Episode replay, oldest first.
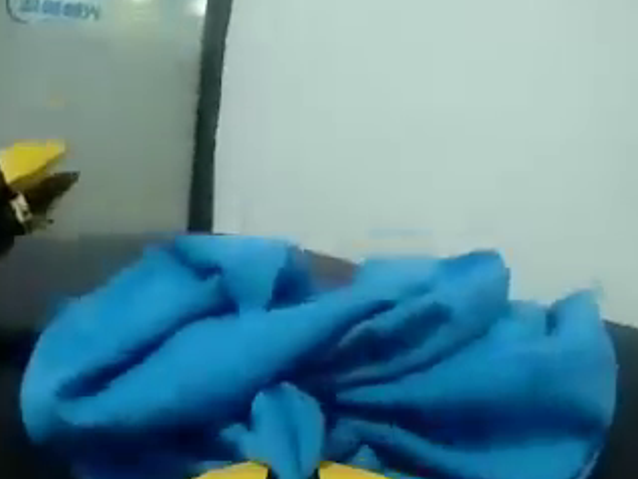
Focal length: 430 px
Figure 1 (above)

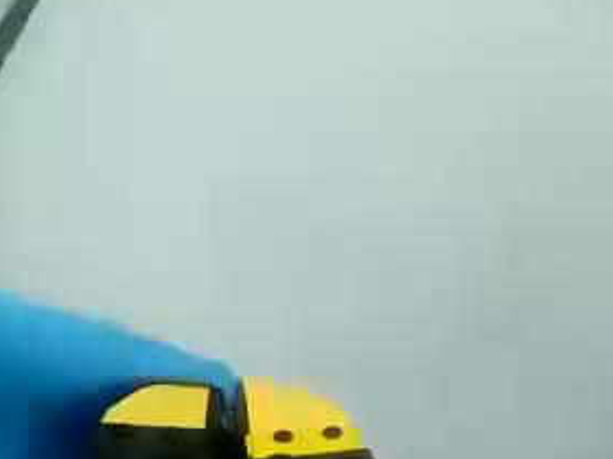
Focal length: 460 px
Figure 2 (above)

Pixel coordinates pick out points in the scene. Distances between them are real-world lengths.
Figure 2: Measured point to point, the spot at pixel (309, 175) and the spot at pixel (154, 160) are 10.8 in apart.
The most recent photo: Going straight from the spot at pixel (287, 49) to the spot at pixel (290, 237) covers 12.9 in.
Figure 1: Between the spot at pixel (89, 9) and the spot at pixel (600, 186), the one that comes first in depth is the spot at pixel (600, 186).
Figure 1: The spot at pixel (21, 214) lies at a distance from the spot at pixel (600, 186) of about 23.4 in.
